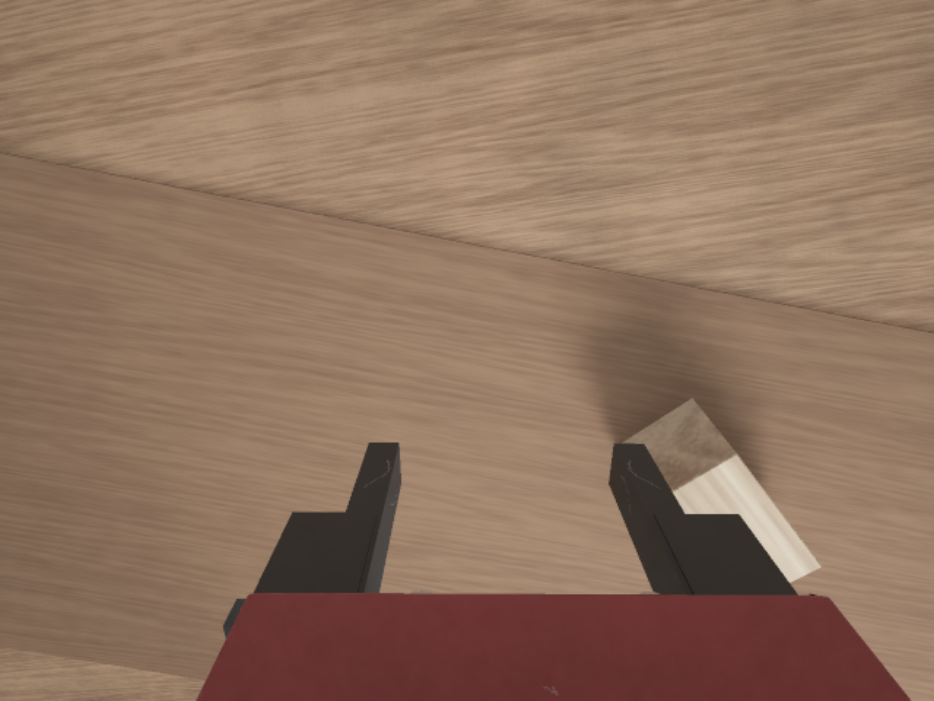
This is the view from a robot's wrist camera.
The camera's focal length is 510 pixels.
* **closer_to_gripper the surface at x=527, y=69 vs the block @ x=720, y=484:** block @ x=720, y=484
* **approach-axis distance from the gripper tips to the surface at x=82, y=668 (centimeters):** 9.7
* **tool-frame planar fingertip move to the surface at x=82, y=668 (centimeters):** left: 24.3 / down: 21.4
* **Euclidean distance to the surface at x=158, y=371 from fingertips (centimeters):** 17.5
